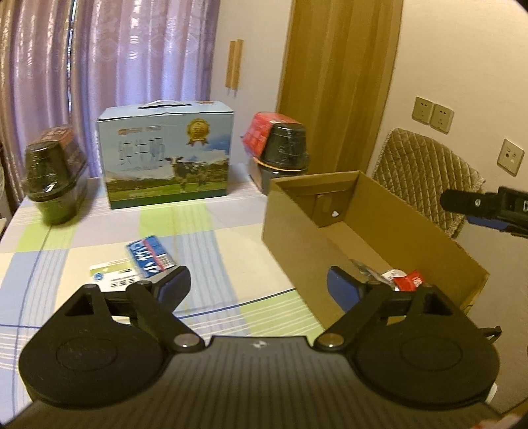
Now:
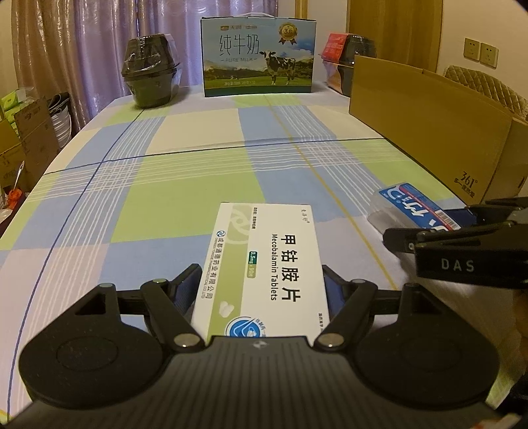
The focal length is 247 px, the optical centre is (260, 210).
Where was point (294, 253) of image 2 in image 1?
out of view
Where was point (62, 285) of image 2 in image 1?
out of view
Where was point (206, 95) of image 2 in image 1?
[112, 207]
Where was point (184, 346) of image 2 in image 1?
on the gripper
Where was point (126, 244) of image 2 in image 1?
out of view
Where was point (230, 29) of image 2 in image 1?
[130, 133]
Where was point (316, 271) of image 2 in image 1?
out of view
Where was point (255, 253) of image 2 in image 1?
out of view
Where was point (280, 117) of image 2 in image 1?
[180, 262]
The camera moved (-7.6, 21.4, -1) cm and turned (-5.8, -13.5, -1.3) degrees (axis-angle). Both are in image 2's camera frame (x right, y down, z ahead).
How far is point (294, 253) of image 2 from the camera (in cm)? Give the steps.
Same point in image 1: out of view, so can't triangulate
Depth by eye: about 14.7 cm
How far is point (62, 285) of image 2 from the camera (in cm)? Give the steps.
Same point in image 1: out of view, so can't triangulate
Depth by eye: about 14.7 cm
